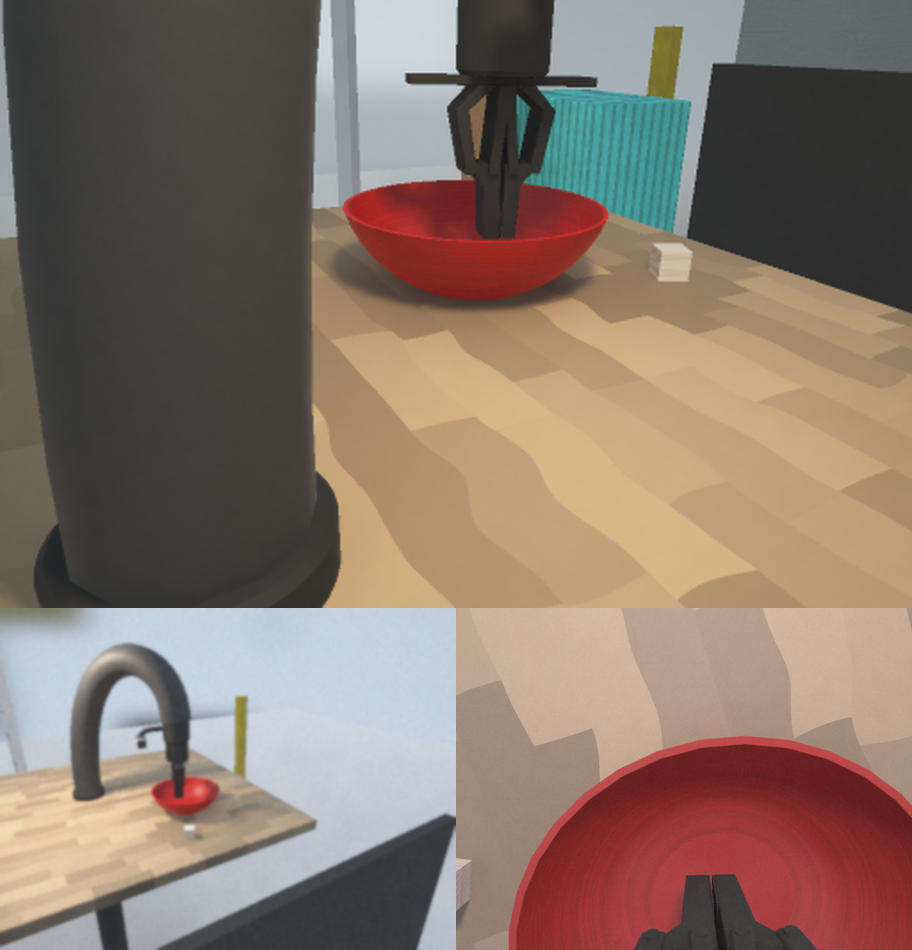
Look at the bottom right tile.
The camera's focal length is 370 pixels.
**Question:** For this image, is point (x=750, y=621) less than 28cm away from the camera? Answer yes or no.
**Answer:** yes

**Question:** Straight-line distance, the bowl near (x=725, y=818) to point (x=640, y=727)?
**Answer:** around 63mm

